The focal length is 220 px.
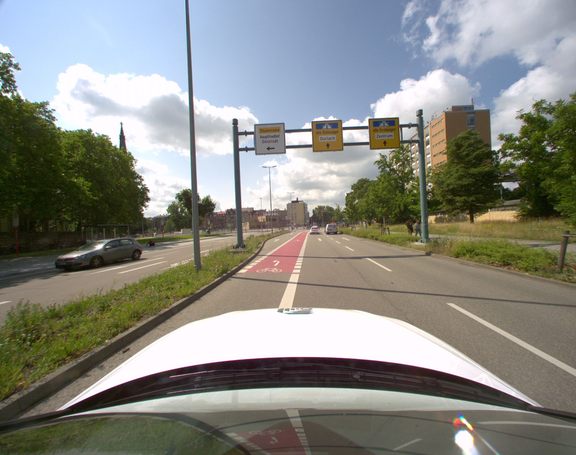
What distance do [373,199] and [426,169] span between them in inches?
263

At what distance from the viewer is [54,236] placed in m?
28.0

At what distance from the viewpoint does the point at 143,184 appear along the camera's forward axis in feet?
135

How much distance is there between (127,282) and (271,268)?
4610mm

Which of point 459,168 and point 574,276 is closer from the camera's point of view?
point 574,276

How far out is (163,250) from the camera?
69.5 ft

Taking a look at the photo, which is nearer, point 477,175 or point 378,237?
point 378,237

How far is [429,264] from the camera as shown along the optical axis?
7913 millimetres

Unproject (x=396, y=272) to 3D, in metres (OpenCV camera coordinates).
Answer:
(3.23, 1.41, 6.66)

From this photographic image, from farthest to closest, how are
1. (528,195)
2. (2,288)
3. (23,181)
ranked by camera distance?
1. (528,195)
2. (23,181)
3. (2,288)

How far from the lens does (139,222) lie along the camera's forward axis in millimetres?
50121

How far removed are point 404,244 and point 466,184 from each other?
55.5ft

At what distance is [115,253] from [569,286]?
59.1ft

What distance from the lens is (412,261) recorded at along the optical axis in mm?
8550

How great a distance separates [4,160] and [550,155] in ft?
91.2

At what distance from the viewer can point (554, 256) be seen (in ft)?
21.2

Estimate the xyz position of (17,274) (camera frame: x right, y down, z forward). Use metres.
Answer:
(-13.99, 2.45, 10.98)

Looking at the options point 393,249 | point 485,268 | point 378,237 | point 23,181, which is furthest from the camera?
point 23,181

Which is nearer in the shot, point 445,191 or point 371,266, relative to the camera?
point 371,266

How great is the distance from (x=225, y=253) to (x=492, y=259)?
10.9m

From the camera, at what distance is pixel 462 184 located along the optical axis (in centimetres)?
2292

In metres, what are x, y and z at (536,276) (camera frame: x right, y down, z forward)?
(6.12, 1.25, 5.40)

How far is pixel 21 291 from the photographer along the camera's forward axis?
6.74 m
